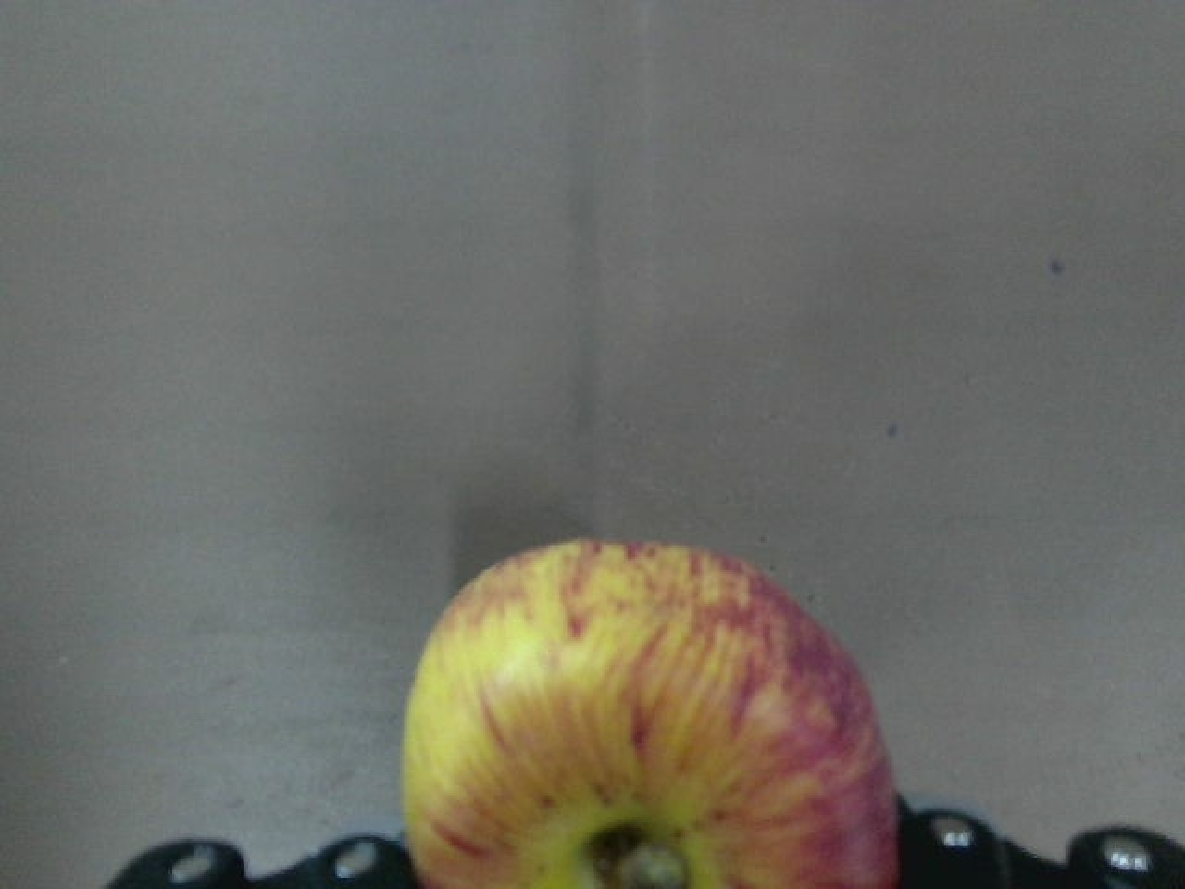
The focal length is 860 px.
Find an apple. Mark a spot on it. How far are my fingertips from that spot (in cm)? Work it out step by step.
Where the fingertips would meet: pixel (661, 760), depth ≈ 16.0 cm
Apple: pixel (636, 717), depth ≈ 9.1 cm
Forward = object depth - fingertip depth = 9.1 - 16.0 = -6.9 cm
Right of the fingertips ≈ -0.7 cm
Down from the fingertips ≈ -3.0 cm
Distance = sqrt(forward^2 + right^2 + down^2) = sqrt((-6.9)^2 + (-0.7)^2 + (-3.0)^2) = 7.6 cm
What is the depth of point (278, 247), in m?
0.165
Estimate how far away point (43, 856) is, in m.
0.160
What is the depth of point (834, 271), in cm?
16.5
